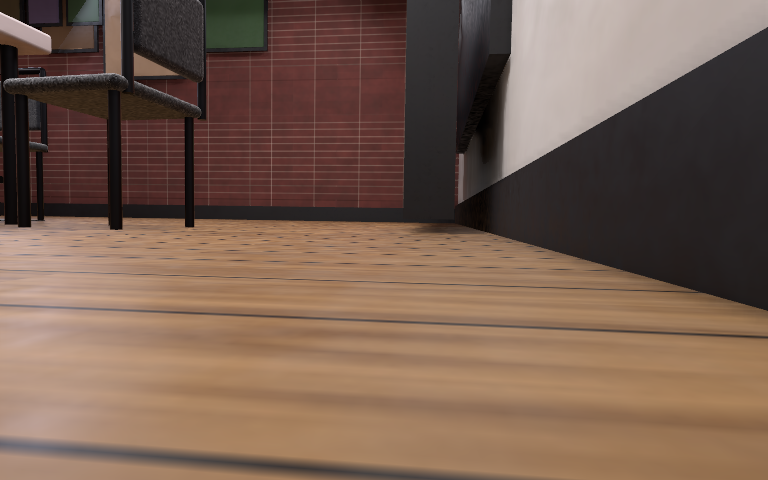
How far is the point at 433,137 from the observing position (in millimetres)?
1566

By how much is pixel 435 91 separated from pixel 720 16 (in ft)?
4.02

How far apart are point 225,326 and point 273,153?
15.945 ft

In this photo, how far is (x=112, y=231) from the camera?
1301 millimetres

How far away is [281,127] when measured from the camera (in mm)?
4822

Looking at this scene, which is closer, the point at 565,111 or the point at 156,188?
the point at 565,111

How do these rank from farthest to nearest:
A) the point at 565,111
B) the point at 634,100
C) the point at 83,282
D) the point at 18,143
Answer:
the point at 18,143 > the point at 565,111 > the point at 634,100 > the point at 83,282

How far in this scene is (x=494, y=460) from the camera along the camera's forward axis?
0.334ft

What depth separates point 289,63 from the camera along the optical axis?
15.675 ft

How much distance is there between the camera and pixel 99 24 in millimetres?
4896

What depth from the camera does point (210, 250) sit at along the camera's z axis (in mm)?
677

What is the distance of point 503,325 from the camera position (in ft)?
0.76

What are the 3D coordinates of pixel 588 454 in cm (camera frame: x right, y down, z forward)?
(4.8, 5.0, 10.5)

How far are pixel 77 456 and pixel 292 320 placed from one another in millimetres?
135

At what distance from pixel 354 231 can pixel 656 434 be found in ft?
5.04

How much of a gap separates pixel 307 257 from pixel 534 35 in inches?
35.12

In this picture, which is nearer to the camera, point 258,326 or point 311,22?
point 258,326

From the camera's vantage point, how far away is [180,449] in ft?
0.34

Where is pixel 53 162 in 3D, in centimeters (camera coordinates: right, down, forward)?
(-379.9, -89.1, 514.2)

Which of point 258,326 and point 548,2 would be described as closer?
point 258,326

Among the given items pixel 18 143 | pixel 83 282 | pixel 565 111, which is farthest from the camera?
pixel 18 143

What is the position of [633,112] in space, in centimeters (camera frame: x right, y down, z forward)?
(26.7, -13.6, 47.8)

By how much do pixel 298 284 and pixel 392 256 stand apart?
28.0 cm
